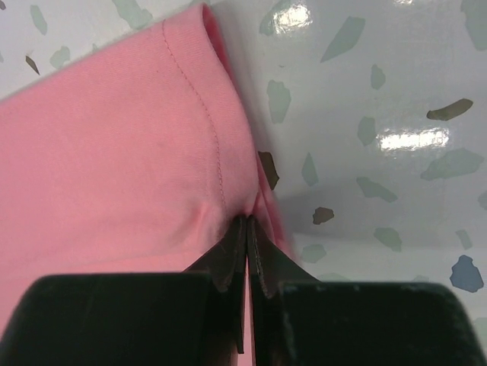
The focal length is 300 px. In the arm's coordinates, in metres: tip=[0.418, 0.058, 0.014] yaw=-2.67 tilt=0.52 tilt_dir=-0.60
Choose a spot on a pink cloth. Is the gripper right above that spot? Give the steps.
Pink cloth: at (129, 163)
Going straight down, the gripper lands at: (248, 221)
Offset right in the picture ≈ -0.062 m
Offset up in the picture ≈ 0.026 m
Picture right, in the arm's axes = (cos(yaw), sin(yaw)) = (cos(-2.67), sin(-2.67)) = (-0.891, -0.454)
Picture up, in the arm's axes = (-sin(yaw), cos(yaw)) = (0.454, -0.891)
Move = offset right × picture right + offset up × picture up = -0.062 × (-0.891, -0.454) + 0.026 × (0.454, -0.891) = (0.067, 0.005) m
New position = tip + move = (0.418, 0.058) + (0.067, 0.005) = (0.485, 0.063) m
Length of the move = √(0.067² + 0.005²) = 0.067 m
Lined up (within 0.02 m)? 0.067 ≥ 0.02, so no
